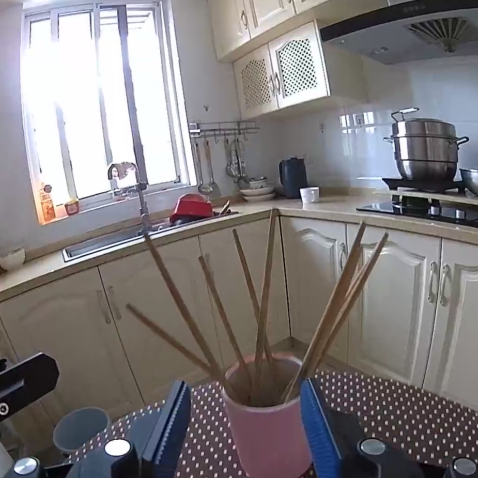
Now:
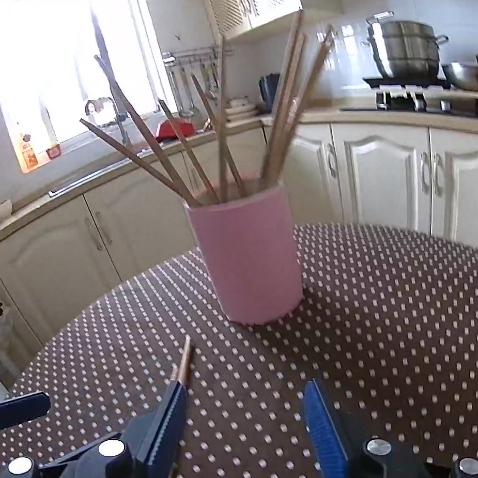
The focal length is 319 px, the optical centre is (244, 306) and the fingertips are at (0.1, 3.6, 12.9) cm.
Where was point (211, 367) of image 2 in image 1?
out of view
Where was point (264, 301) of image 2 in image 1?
[280, 465]
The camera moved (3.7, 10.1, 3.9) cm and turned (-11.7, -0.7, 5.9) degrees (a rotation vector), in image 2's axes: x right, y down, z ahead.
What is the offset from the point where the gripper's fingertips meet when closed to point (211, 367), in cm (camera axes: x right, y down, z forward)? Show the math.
In image 1: out of view, so can't triangulate
Depth by eye ~ 25.1 cm
Right of the camera = (x - centre x) * depth / focal length = (211 - 244) * 25.1 / 319 = -2.6 cm
Down from the camera = (y - centre y) * depth / focal length = (367 - 306) * 25.1 / 319 = 4.8 cm
Offset = (right, down, depth) - fingertips = (-2.6, 4.8, 25.1) - (0.1, 3.6, 12.9) = (-2.7, 1.2, 12.2) cm
Would the fingertips close on that exact spot? no
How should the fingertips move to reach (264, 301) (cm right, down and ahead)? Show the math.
In image 1: (280, 465)
Lens distortion: too large to triangulate
Depth by eye ~ 26.3 cm
Right of the camera = (x - centre x) * depth / focal length = (264 - 244) * 26.3 / 319 = 1.6 cm
Down from the camera = (y - centre y) * depth / focal length = (301 - 306) * 26.3 / 319 = -0.4 cm
Offset = (right, down, depth) - fingertips = (1.6, -0.4, 26.3) - (0.1, 3.6, 12.9) = (1.5, -4.0, 13.4) cm
Would the fingertips close on that exact spot? no
